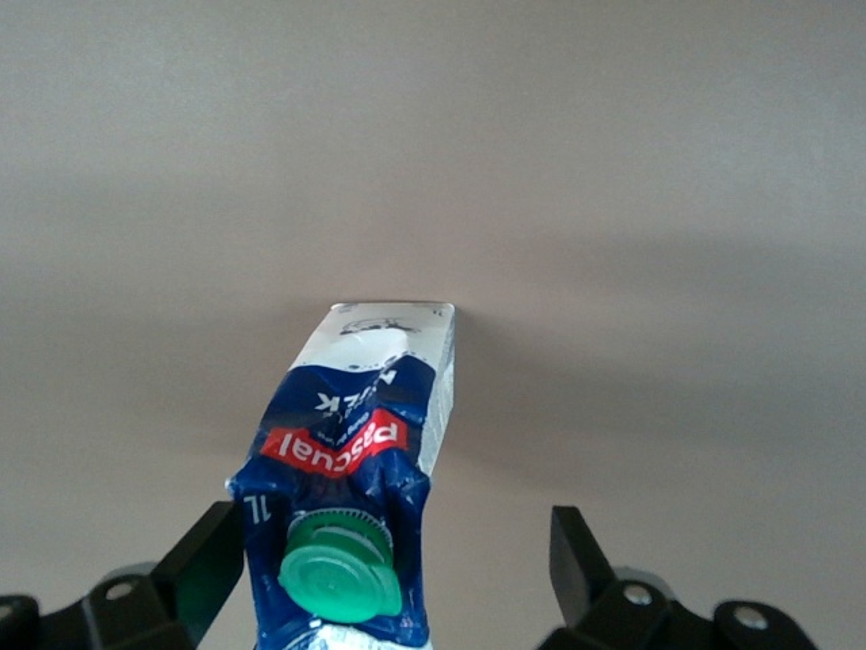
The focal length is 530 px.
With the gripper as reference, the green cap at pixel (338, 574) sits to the left.
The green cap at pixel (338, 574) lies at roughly 14cm from the camera.
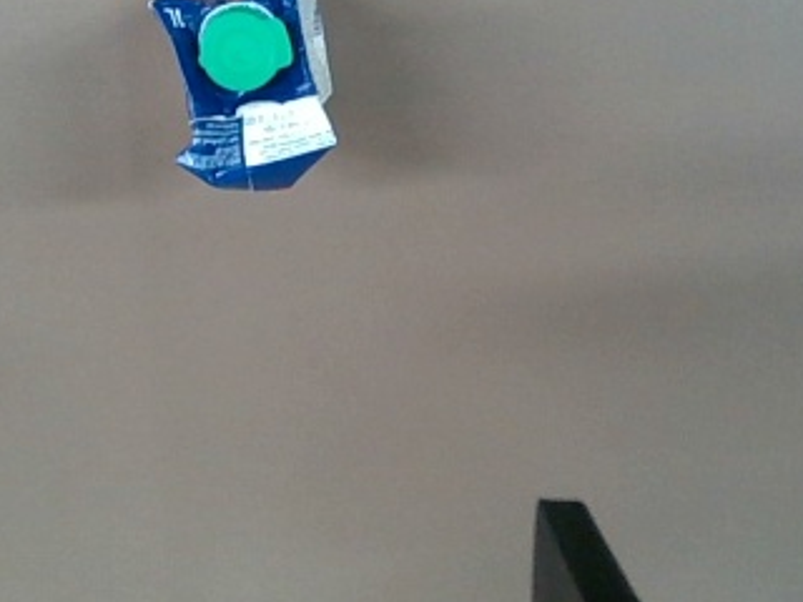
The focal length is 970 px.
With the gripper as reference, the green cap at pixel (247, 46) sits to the left.
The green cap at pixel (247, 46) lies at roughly 36cm from the camera.
